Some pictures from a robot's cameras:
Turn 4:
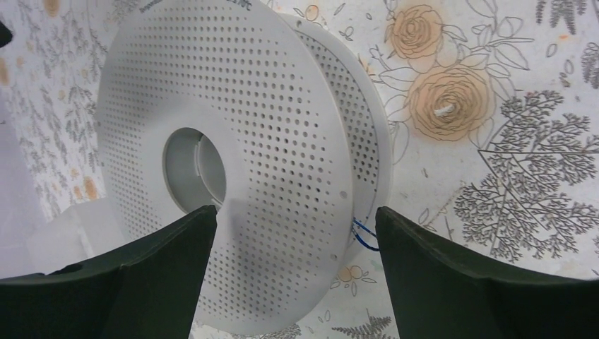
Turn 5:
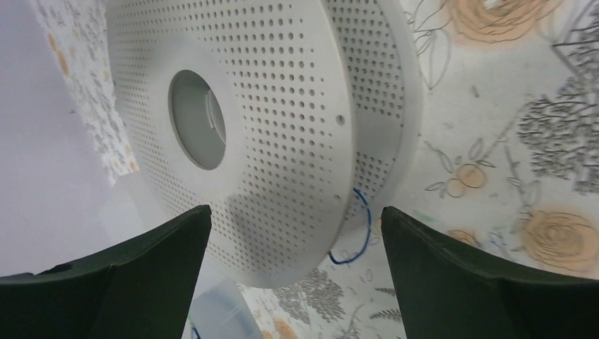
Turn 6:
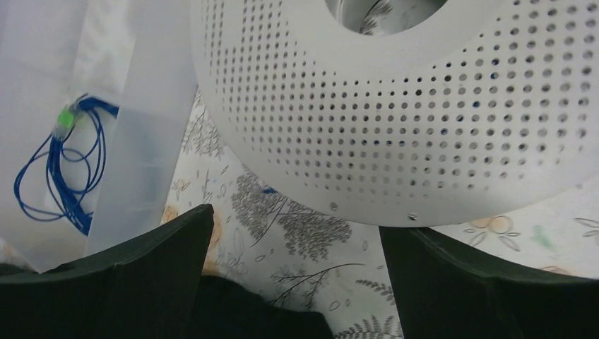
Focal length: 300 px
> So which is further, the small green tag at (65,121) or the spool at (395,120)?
the small green tag
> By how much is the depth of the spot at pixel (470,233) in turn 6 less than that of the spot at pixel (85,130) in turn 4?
20.3 centimeters
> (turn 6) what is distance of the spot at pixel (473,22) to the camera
roughly 10.2 centimeters
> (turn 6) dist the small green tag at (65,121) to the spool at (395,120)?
roughly 30.9 centimeters
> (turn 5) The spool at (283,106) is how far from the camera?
roughly 11.6 centimeters
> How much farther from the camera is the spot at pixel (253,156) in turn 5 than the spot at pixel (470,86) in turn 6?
3.6 centimeters
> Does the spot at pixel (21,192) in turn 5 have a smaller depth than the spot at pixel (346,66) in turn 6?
no
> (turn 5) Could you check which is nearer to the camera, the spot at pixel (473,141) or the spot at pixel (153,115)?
the spot at pixel (473,141)
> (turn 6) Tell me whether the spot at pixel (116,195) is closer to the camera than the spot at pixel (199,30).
no
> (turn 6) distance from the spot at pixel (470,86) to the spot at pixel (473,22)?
roughly 2.2 centimeters
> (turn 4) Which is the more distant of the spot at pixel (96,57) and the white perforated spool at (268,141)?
the spot at pixel (96,57)
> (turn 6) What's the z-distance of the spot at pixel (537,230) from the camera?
roughly 14.7 centimeters
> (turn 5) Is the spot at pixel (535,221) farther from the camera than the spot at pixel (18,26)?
no
